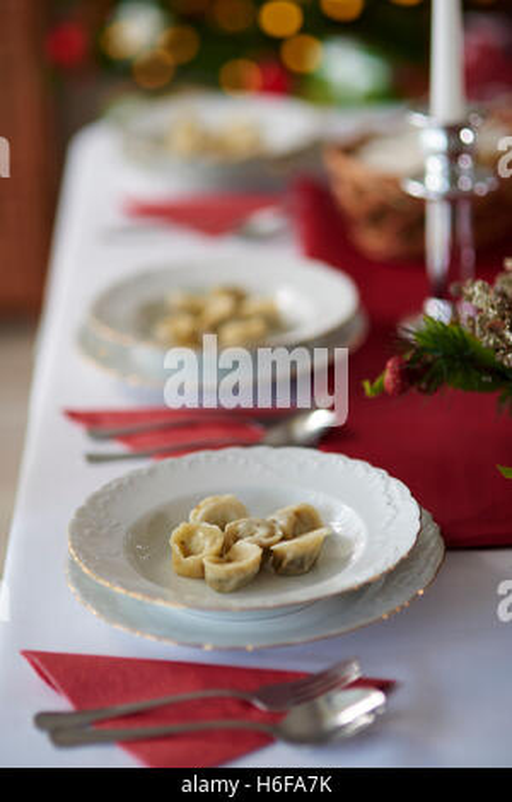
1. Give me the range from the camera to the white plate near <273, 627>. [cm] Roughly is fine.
122
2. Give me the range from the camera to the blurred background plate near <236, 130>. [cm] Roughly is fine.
237
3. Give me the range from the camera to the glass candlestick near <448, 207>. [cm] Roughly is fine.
167
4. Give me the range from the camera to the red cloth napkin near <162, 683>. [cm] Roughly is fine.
120
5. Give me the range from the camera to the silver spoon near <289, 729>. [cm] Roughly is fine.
113
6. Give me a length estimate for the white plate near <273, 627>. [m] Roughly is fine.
0.23
